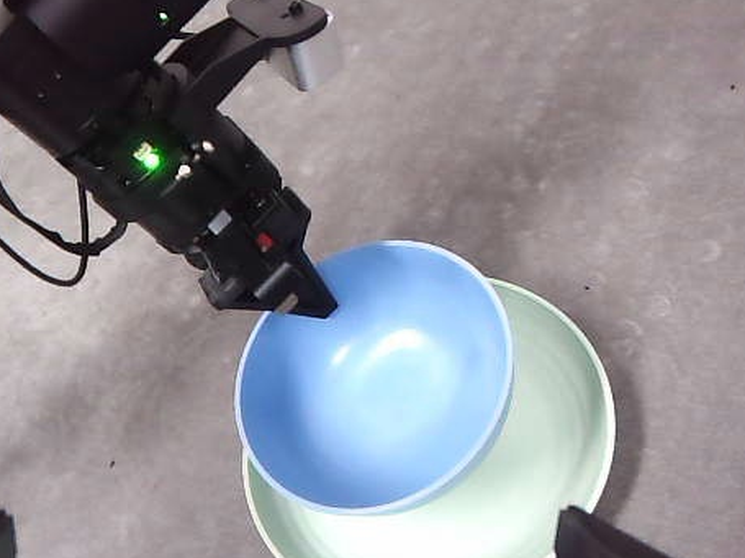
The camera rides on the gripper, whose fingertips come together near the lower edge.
Operator: Does the extended centerline of the gripper come within 2 inches of the bowl at [379, 375]?
Robot: no
Operator: How far should I advance the hand so its fingertips are level with the plate at [534, 506]? Measure in inches. Answer in a sentence.
Robot: The forward distance from the fingertips along the approach axis to the plate at [534, 506] is 8.2 inches.
Operator: teleop check: sideways distance from claw to the plate at [534, 506]? Measure in inches. Answer in a sentence.
Robot: Measured sideways from the fingers, the position of the plate at [534, 506] is 4.8 inches right.
